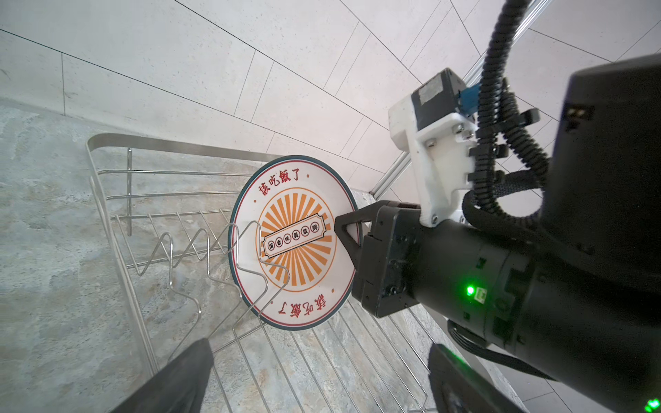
<question>In image coordinates, must the dish rack located at (352, 364) move up or down to reach the red-character plate located at (294, 195)?</question>
<answer>up</answer>
<question>Would a rightward motion of the gripper carry it toward the dish rack located at (352, 364)? Return a boolean.</question>
<answer>True</answer>
<question>Would you say the red-character plate located at (294, 195) is to the left of my fingertips? Return a boolean.</question>
<answer>True</answer>
